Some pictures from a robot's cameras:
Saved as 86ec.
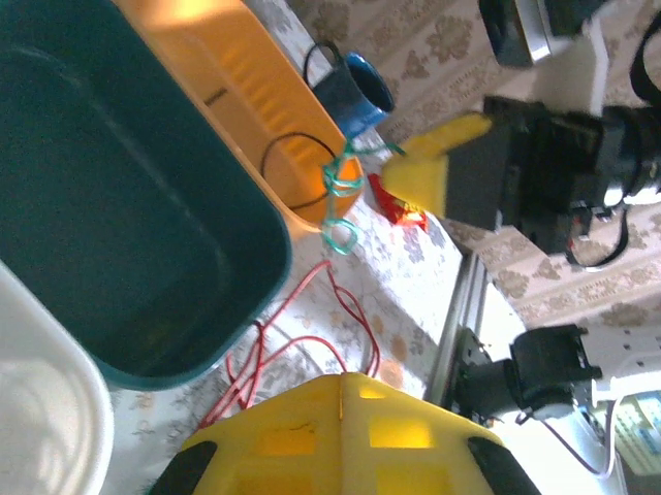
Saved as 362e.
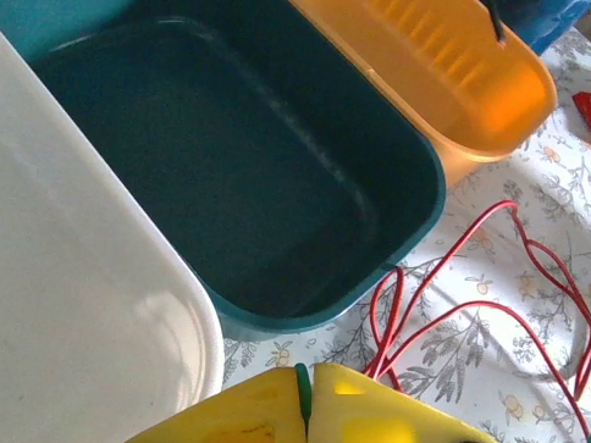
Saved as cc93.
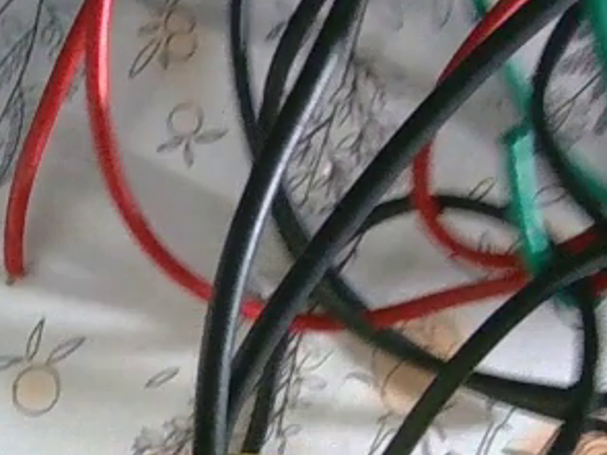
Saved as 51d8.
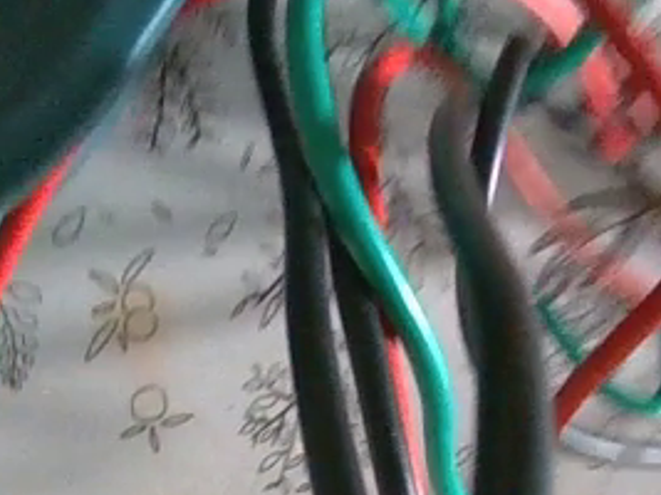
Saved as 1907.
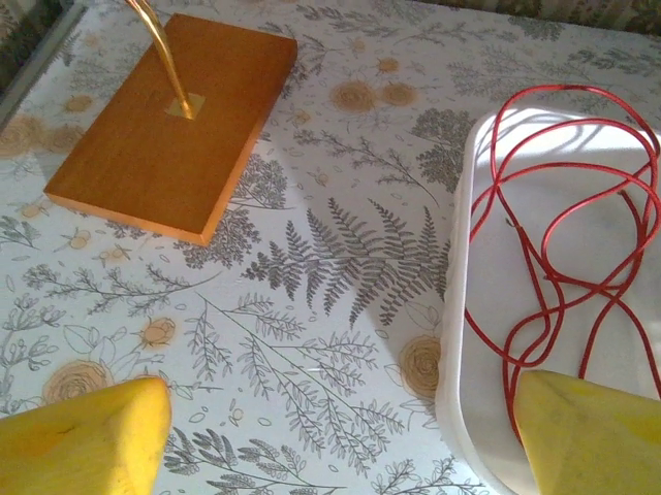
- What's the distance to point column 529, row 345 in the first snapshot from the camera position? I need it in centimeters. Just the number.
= 43.4
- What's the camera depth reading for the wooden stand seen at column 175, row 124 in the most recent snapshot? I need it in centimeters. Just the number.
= 31.1
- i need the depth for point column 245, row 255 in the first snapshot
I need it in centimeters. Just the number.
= 30.4
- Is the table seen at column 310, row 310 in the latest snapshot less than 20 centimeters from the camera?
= No
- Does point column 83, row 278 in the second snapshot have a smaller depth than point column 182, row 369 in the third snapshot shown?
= No
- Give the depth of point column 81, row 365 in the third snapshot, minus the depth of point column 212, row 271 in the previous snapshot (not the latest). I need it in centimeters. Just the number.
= -2.7
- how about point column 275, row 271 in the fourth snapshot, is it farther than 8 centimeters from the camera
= Yes
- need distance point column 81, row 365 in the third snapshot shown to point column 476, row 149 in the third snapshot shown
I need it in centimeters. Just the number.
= 7.7
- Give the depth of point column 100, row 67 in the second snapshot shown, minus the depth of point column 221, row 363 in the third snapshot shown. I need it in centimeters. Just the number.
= 21.6
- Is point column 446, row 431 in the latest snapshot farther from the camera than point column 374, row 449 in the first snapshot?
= Yes
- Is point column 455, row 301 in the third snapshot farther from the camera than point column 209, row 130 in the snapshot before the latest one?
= No
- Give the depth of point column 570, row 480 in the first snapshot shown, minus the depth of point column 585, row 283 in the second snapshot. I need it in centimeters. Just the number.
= 28.3
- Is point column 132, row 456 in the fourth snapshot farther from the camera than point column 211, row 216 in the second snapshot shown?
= No
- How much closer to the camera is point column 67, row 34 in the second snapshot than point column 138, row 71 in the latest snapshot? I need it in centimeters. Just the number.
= 4.6
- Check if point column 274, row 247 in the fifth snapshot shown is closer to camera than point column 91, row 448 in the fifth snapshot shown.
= No
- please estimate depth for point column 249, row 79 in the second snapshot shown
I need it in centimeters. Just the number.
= 33.4
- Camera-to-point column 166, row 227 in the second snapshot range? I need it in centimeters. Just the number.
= 26.3
